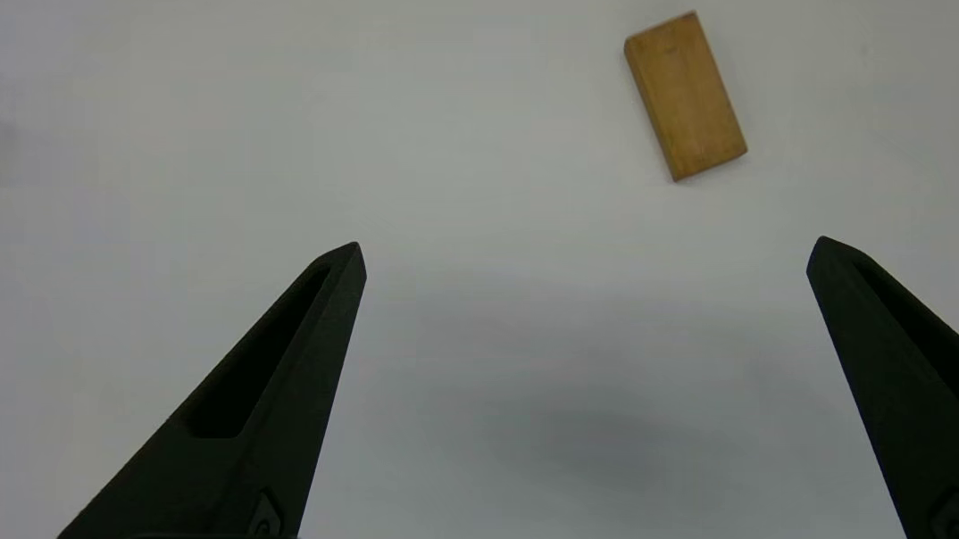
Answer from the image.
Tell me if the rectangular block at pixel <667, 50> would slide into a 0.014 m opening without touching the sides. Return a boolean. false
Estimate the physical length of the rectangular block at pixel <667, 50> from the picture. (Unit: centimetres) ~6.4 cm
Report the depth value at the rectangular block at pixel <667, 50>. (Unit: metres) ~0.243 m
